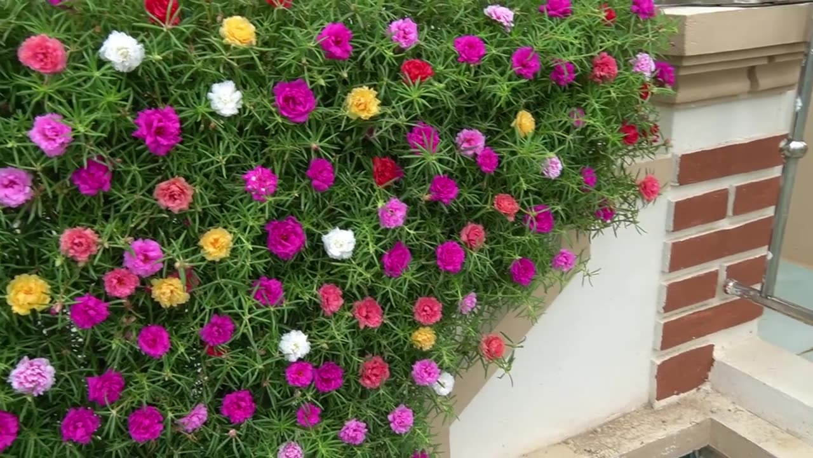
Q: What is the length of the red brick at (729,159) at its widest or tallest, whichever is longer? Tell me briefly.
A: Roughly 0.5 ft at its longest.
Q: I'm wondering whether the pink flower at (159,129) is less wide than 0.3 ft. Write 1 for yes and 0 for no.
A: 1
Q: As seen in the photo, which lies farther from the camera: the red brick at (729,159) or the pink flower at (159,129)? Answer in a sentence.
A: The red brick is further away.
